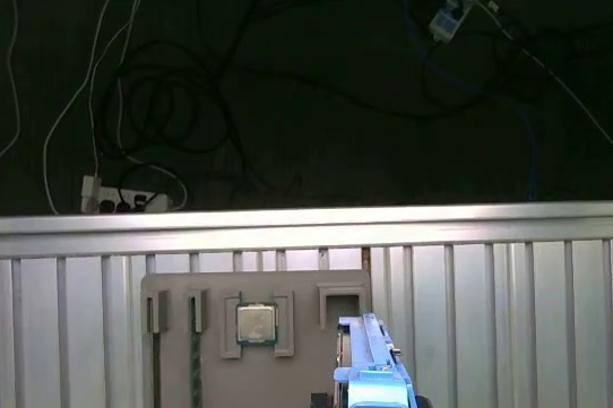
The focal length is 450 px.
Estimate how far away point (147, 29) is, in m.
1.23
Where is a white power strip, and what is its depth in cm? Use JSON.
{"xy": [94, 193], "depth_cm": 118.7}
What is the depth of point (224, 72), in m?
1.24
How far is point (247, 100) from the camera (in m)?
1.24
